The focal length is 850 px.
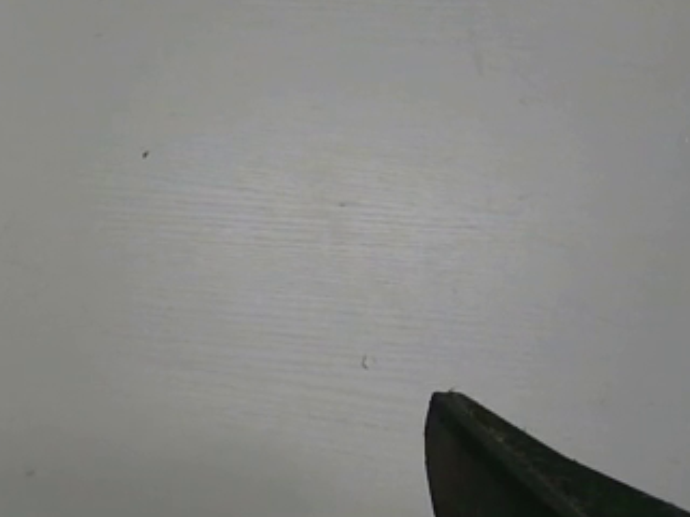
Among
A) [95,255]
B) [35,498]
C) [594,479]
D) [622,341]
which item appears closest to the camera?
[594,479]

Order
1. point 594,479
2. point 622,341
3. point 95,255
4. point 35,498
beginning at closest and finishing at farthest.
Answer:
1. point 594,479
2. point 35,498
3. point 95,255
4. point 622,341

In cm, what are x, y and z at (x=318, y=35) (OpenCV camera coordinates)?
(-1.6, -12.4, 48.4)

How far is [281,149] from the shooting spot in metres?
0.47

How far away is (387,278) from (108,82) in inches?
7.36

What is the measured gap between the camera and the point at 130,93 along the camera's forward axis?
463 mm

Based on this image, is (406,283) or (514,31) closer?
(406,283)

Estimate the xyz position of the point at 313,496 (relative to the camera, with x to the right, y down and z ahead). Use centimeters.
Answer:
(-1.6, 12.3, 43.1)

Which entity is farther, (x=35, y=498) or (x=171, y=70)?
(x=171, y=70)

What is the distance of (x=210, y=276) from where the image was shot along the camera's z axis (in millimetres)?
447

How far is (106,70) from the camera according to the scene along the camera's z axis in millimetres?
464

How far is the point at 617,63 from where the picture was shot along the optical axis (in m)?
0.51

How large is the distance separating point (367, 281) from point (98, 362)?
14.9cm

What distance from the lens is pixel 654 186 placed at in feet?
1.62

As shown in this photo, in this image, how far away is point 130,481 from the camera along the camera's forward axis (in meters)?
0.42

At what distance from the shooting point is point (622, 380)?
1.532ft

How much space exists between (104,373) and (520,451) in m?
0.35

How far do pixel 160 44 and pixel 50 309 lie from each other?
6.30 inches

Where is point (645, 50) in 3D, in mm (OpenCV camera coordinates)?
(165, -115, 509)

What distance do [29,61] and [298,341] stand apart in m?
0.22

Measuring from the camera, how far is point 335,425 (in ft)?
1.45

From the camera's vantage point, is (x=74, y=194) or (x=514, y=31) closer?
(x=74, y=194)

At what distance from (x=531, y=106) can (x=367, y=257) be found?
0.413 ft
